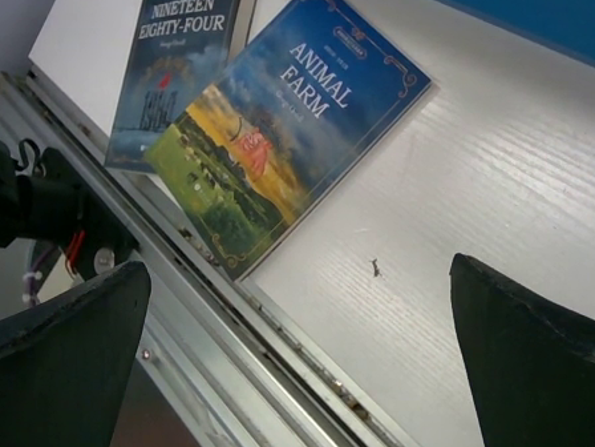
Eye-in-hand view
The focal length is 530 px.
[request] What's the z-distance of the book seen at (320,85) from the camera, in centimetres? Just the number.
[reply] 39.4
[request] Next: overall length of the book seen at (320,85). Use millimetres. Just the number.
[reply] 204
